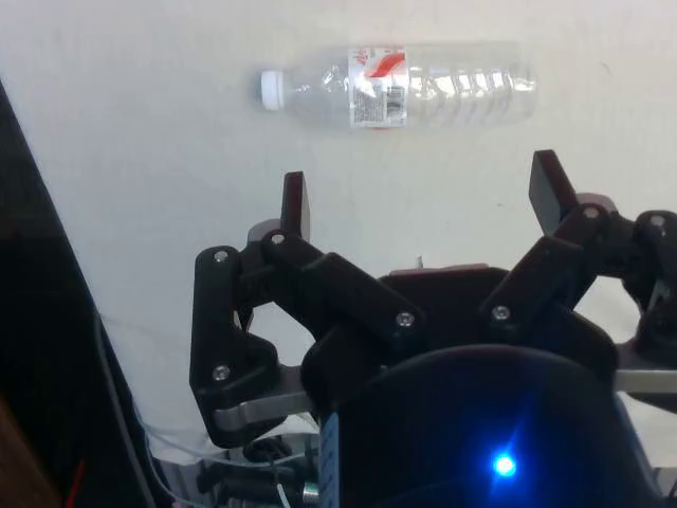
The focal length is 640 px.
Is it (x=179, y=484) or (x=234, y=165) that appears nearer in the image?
(x=234, y=165)

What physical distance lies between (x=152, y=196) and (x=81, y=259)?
0.123 m

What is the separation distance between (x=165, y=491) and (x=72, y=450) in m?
0.269

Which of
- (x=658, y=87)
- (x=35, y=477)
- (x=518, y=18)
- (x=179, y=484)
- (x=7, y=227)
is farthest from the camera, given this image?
(x=7, y=227)

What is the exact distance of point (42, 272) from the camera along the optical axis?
4.861 ft

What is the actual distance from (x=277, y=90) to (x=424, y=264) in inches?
10.58

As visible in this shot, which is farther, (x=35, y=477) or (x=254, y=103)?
(x=35, y=477)

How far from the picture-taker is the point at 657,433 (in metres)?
0.908

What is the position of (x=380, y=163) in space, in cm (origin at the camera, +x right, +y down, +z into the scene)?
(3.9, -10.0, 62.9)

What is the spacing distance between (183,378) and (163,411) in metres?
0.074

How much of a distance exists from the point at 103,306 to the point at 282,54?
37.3cm

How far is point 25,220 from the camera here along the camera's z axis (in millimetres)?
1476

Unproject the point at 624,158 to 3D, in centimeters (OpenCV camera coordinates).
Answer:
(27.5, -10.4, 62.7)

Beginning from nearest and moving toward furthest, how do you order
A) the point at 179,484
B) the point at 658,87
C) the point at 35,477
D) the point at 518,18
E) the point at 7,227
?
the point at 518,18, the point at 658,87, the point at 179,484, the point at 35,477, the point at 7,227

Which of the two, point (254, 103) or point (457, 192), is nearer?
point (254, 103)

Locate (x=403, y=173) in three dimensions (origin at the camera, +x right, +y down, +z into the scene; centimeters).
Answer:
(6.2, -9.2, 63.6)

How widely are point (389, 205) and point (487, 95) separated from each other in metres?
0.164

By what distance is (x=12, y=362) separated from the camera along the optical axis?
1.344 metres

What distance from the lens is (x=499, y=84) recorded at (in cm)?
56.6

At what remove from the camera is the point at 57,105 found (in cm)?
58.8

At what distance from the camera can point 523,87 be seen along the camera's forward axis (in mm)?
576

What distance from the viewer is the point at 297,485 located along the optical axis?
0.932 meters

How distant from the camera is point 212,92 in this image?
58.0 centimetres
